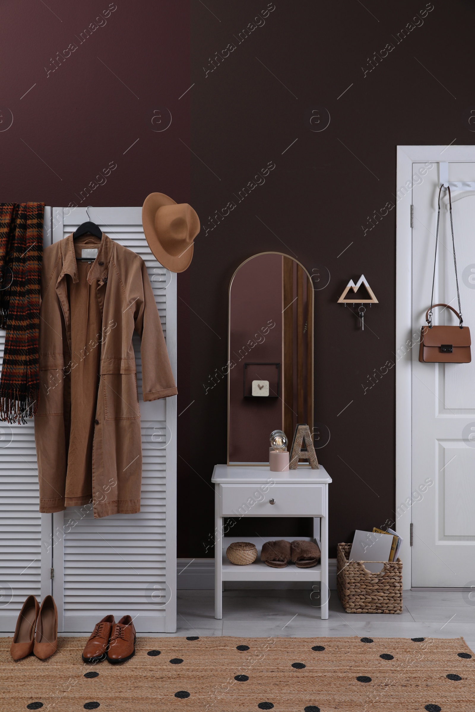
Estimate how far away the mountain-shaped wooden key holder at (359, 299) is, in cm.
259.2
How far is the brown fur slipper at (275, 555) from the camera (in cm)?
230.1
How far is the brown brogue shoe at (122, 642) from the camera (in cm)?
190.4
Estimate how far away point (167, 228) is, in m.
2.08
